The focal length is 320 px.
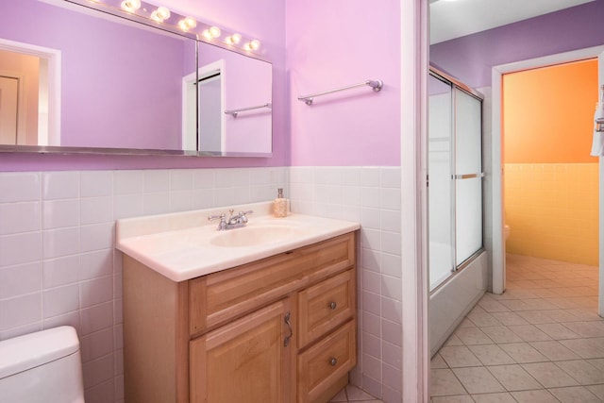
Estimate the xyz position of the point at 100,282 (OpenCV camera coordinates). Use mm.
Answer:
(-804, 324, 1289)

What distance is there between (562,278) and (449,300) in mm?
1936

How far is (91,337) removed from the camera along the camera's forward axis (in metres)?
1.27

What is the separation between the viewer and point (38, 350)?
1010 mm

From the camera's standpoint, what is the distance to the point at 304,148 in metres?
1.91

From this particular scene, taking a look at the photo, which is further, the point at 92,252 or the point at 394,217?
the point at 394,217

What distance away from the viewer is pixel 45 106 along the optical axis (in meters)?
1.13

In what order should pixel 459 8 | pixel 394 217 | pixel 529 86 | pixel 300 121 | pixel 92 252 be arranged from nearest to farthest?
pixel 92 252
pixel 394 217
pixel 300 121
pixel 459 8
pixel 529 86

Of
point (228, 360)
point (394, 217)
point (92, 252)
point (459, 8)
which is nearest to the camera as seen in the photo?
point (228, 360)

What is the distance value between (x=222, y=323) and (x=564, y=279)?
356 cm

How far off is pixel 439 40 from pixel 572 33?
1046mm

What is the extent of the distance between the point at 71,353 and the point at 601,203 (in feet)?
10.8

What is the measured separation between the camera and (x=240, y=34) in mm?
1723

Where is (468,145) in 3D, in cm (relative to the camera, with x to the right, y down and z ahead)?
(139, -47, 270)

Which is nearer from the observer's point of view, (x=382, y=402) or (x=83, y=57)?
(x=83, y=57)

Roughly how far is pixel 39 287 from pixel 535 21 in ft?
12.4

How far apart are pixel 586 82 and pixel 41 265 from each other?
4835mm

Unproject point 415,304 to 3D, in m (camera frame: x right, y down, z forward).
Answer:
(0.52, 0.47, 1.49)

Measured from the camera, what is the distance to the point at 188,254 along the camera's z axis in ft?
3.64

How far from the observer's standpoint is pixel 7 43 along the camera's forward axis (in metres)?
1.06

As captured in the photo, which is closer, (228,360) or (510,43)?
(228,360)

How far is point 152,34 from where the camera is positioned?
4.56ft

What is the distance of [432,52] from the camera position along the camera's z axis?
3.32 m
